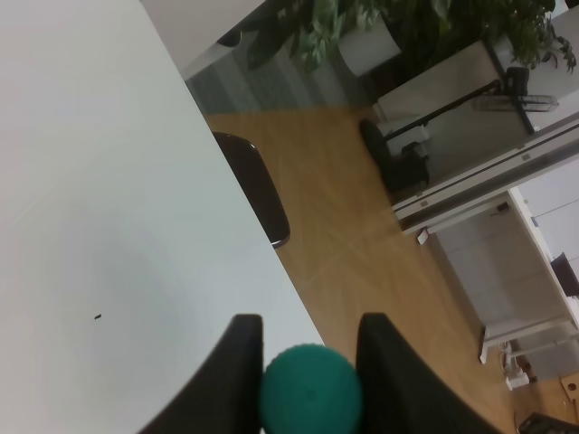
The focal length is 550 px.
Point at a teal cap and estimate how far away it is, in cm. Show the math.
Location: (309, 399)
Edge pixels: (261, 388), (360, 388)
Apparent size = 360 - 261 = 99 px
Real size ≈ 1.9 cm
Depth = focal length * real size / apparent size = 550 * 1.9 / 99 = 10.6 cm
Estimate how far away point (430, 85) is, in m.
4.025
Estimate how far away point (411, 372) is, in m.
0.094
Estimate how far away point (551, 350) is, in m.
4.123
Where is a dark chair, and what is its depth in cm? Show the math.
Location: (257, 195)
Edge pixels: (231, 134), (287, 240)
Apparent size = sqrt((287 - 231)^2 + (240 - 134)^2) = 120 px
Real size ≈ 27.0 cm
Depth = focal length * real size / apparent size = 550 * 27.0 / 120 = 123.8 cm
